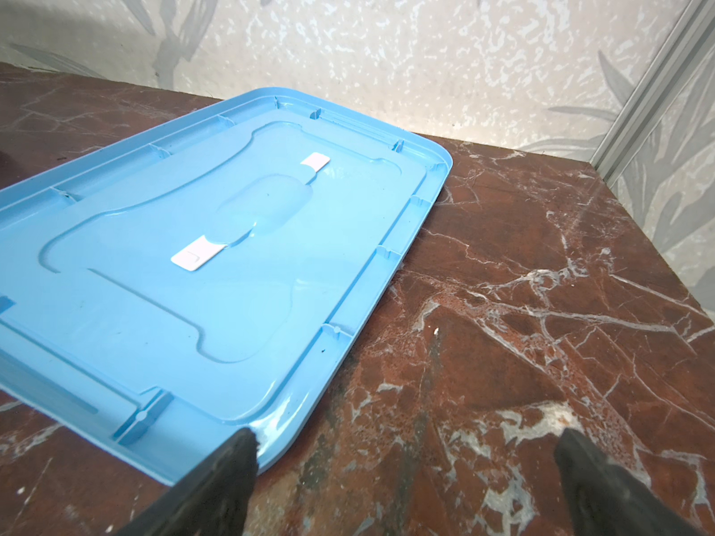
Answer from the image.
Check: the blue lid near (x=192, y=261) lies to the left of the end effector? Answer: Yes.
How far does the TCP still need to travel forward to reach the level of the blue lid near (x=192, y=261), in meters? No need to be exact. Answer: 0.12
